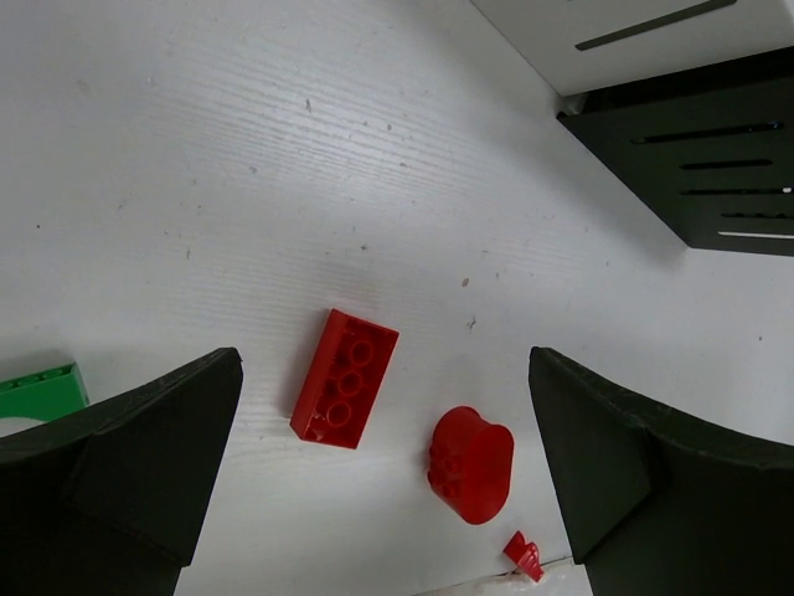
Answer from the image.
Q1. In the camera image, which one lacks the other on its right side: the green lego seen at column 45, row 396 or the red lego seen at column 354, row 350?
A1. the red lego

Q2. Rotate this picture by 180°. Which side is the red lego seen at column 354, row 350 on relative to the green lego seen at column 45, row 396, left or right?
A2. left

